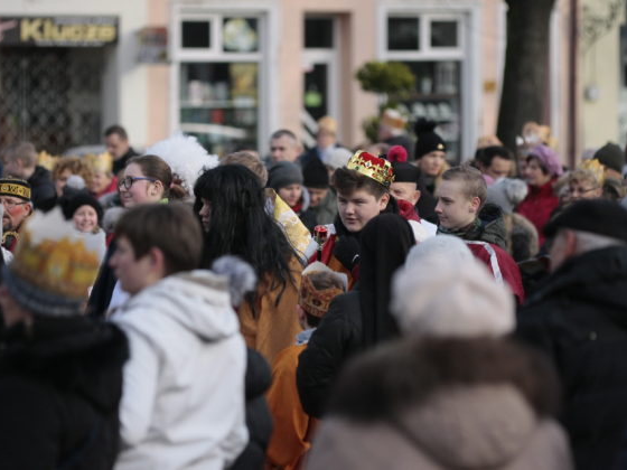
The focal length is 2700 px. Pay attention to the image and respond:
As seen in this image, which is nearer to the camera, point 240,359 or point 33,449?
point 33,449

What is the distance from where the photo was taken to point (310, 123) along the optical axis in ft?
144

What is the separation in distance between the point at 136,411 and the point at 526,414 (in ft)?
5.55

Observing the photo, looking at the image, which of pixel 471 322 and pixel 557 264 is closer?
pixel 471 322

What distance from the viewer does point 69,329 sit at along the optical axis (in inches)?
292

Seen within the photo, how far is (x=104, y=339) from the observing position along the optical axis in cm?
751

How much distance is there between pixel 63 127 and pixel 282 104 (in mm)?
3526

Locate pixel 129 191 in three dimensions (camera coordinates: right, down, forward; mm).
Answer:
(-990, -232, 14504)

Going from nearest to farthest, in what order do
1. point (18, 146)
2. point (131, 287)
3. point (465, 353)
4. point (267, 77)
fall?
point (465, 353), point (131, 287), point (18, 146), point (267, 77)

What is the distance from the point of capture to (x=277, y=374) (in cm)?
1201

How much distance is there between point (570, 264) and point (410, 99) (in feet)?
117

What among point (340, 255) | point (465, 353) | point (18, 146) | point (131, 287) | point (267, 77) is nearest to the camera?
point (465, 353)

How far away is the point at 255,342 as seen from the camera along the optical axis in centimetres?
1245

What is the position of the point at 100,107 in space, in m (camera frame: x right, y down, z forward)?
(-3.38, -2.01, 42.74)

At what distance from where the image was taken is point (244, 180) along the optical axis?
41.1 feet

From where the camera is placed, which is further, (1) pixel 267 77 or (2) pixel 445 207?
(1) pixel 267 77

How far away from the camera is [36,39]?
39826mm

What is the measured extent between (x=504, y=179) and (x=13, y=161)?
4.34m

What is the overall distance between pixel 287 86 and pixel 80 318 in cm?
3575

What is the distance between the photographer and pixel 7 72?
41417 mm

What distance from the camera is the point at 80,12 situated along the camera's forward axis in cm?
4033

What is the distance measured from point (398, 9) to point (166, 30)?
458cm

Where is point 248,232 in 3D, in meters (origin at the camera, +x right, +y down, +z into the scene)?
(-0.30, -0.01, 12.44)
